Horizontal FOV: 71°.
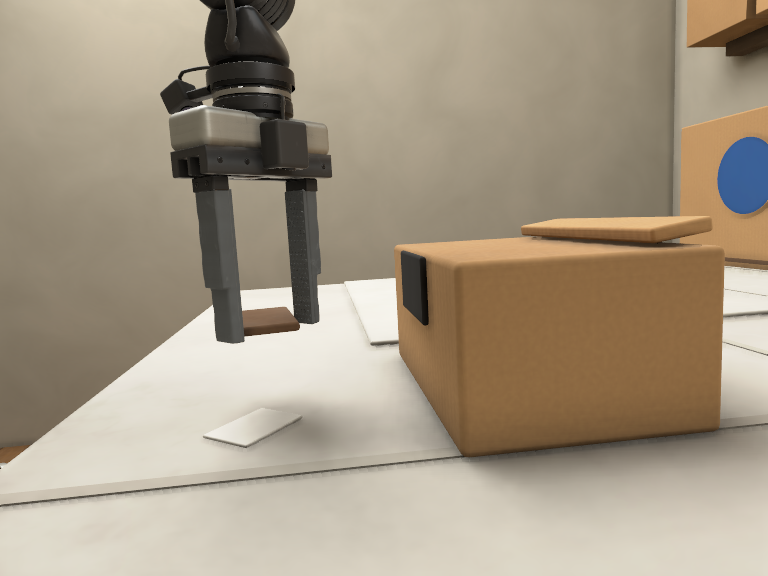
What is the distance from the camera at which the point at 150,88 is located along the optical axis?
7.263 ft

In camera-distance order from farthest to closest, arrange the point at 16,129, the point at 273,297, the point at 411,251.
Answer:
the point at 16,129, the point at 273,297, the point at 411,251

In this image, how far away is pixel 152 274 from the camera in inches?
90.69

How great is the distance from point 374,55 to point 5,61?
148.8cm

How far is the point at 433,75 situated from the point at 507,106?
36.3 cm

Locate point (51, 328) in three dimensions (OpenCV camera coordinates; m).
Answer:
(-1.422, 0.173, 2.280)

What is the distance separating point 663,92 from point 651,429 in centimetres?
257.5

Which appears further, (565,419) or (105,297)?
(105,297)

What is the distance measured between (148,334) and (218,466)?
2148 mm

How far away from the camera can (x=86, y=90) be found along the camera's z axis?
2.19 meters

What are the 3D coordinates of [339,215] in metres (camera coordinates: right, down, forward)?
(-0.198, -0.322, 2.370)

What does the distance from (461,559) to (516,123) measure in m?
2.39

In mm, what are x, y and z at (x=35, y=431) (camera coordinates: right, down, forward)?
(-1518, 625, 2323)

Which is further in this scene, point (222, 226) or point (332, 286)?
point (332, 286)

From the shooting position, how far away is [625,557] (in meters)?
0.26

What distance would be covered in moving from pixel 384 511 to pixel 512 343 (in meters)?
0.14

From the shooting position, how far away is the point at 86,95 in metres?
2.19

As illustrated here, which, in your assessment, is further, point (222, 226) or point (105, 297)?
point (105, 297)

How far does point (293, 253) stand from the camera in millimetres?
484

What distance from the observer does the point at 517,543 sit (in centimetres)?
27.8

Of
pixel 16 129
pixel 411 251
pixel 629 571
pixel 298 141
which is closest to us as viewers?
pixel 629 571

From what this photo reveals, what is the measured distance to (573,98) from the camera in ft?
7.99

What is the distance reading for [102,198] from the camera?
224.2cm
